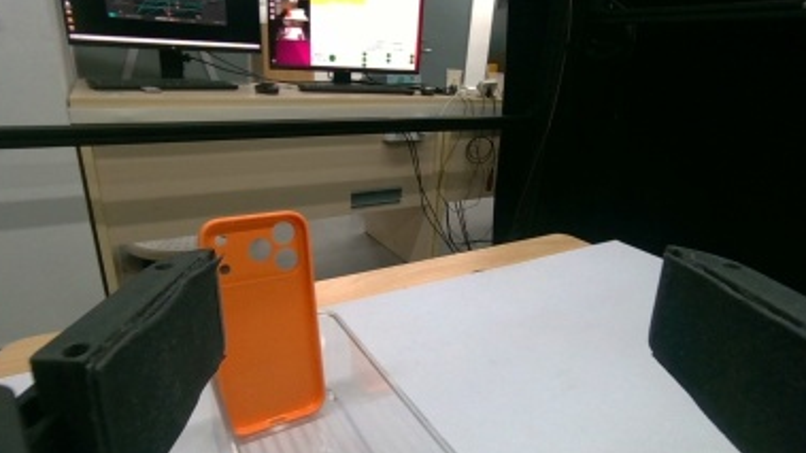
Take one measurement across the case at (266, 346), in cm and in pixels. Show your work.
True size: about 15.4 cm
Edge pixels: (252, 216), (276, 425)
Apparent size = sqrt((276 - 252)^2 + (425 - 216)^2) = 210 px
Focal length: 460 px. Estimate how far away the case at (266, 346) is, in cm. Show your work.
Depth = focal length * true size / apparent size = 460 * 15.4 / 210 = 33.7 cm
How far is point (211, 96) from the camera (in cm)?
138.0
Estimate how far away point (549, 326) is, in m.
0.493
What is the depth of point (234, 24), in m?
1.670
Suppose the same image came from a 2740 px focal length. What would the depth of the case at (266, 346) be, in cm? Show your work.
Depth = focal length * true size / apparent size = 2740 * 15.4 / 210 = 200.9 cm
